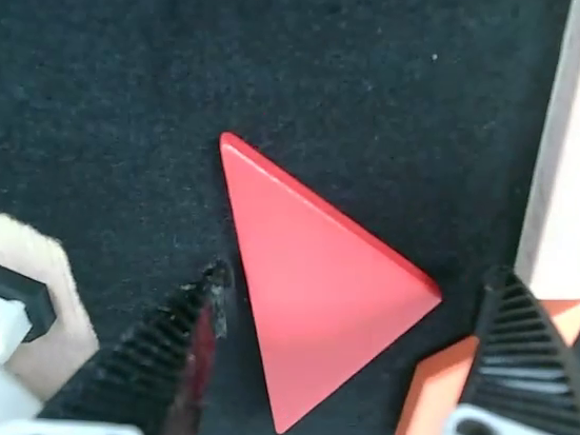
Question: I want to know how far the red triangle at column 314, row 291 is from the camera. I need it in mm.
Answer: 127mm

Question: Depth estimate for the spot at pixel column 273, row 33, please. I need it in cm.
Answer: 9.9cm

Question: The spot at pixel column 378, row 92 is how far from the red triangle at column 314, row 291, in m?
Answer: 0.053m

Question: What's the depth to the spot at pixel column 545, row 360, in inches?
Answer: 3.6in

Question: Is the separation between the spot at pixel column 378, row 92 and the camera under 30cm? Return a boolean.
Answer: True

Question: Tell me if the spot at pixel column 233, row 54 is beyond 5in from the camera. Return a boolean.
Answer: False

